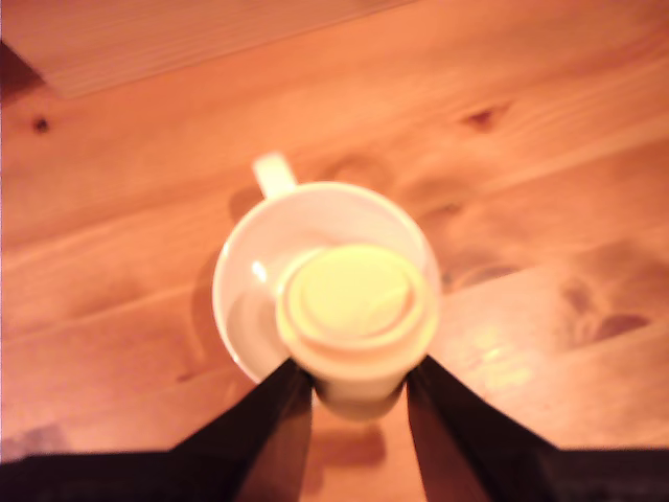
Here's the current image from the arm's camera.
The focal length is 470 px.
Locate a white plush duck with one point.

I'd need a view that shows the white plush duck, and this one doesn't.

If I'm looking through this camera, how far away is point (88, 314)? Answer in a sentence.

It's 0.254m away.

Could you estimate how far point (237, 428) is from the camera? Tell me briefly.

0.085m from the camera.

